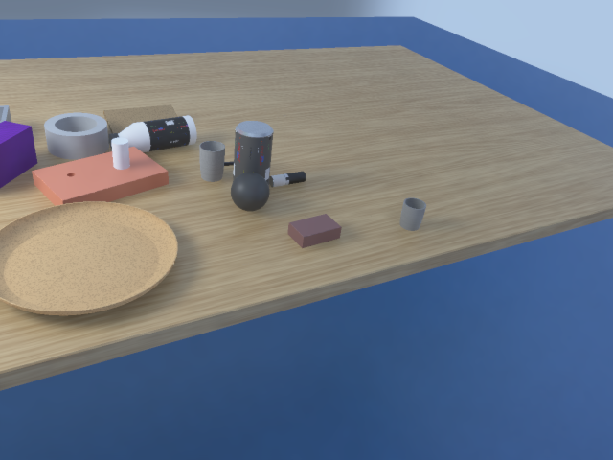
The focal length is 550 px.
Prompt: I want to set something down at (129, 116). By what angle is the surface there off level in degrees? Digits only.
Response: 12

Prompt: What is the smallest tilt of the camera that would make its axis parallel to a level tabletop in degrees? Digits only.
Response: 33

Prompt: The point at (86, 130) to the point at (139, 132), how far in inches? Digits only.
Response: 3.8

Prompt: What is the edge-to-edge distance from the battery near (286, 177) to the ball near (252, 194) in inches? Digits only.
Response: 2.2

